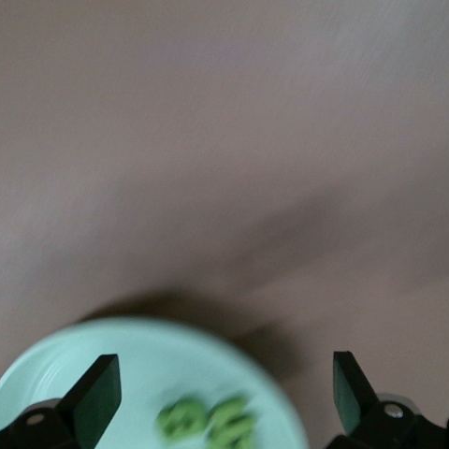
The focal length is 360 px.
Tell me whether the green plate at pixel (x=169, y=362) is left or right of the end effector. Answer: I'd say left.
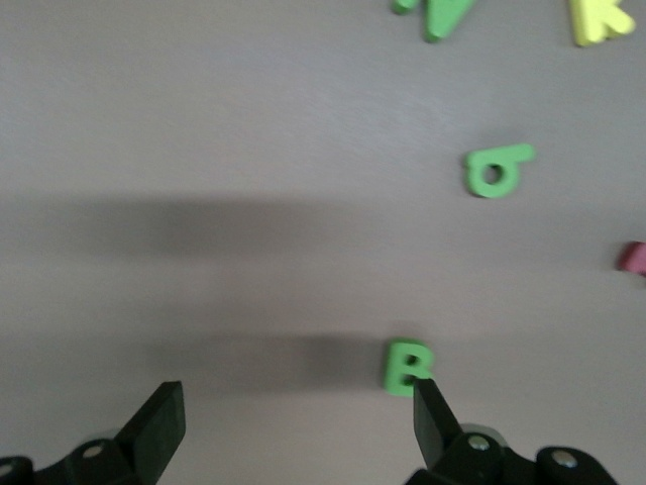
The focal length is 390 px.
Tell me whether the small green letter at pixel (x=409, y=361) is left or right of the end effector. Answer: I'd say right.
